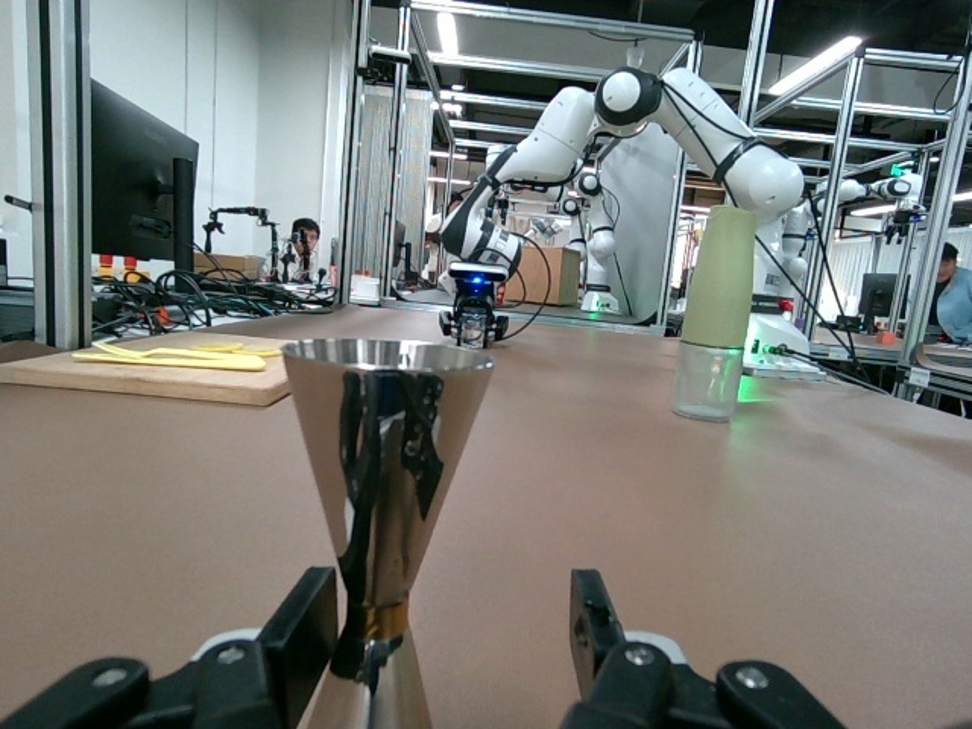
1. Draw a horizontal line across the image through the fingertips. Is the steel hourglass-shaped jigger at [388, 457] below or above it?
above
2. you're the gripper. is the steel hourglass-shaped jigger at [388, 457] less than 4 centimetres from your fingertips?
nope
